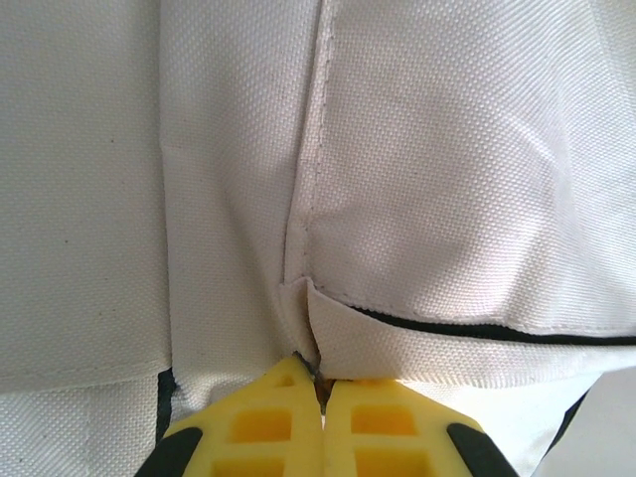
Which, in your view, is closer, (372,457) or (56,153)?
(372,457)

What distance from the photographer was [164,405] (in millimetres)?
95

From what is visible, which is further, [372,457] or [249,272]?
[249,272]

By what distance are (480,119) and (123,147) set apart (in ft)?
0.25

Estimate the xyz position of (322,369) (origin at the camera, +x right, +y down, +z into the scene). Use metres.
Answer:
(0.001, 0.028, 0.083)

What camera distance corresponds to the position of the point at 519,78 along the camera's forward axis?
0.275ft

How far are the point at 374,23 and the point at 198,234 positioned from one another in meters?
0.06

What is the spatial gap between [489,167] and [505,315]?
0.03 m

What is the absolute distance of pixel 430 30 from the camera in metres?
0.08

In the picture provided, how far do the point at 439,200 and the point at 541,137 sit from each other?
0.095 ft

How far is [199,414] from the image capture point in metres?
0.07

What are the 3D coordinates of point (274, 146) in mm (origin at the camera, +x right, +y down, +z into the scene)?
(-10, -19, 84)

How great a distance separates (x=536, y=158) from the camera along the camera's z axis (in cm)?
8.7

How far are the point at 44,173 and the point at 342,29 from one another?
2.72 inches

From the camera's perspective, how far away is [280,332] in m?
0.09

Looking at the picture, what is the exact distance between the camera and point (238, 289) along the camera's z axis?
0.09 metres

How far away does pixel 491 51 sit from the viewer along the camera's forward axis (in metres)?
0.08

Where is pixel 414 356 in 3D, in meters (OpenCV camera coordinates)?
(0.019, 0.024, 0.079)

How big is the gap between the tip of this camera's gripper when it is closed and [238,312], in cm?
2.7

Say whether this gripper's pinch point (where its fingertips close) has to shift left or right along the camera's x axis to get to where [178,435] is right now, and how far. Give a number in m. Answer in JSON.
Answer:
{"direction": "left", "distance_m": 0.024}

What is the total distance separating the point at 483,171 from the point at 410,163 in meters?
0.01

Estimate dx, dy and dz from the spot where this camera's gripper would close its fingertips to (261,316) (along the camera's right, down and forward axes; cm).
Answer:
(-1.5, -1.5, 0.1)

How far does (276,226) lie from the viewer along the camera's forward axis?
0.289ft
